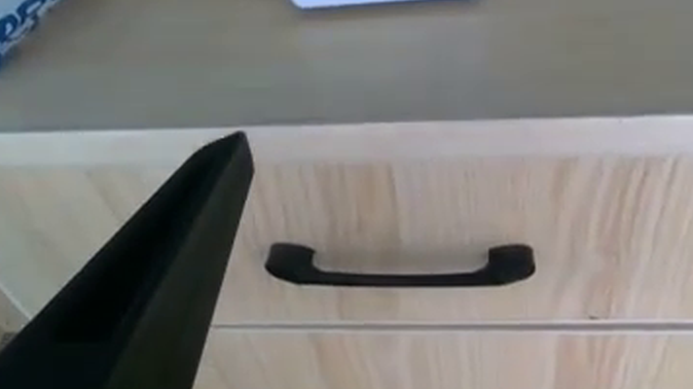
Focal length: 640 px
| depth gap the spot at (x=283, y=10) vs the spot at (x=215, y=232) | 20.9 cm |
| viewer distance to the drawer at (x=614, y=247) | 29.3 cm |
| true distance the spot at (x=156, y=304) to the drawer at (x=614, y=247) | 25.8 cm |
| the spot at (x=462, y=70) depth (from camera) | 26.9 cm |
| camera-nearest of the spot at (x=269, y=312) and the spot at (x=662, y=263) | the spot at (x=662, y=263) |
